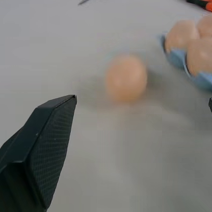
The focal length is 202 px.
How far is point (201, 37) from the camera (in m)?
0.229
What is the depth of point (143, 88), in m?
0.178
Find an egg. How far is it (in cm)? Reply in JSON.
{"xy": [127, 77], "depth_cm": 17.3}
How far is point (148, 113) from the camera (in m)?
0.185
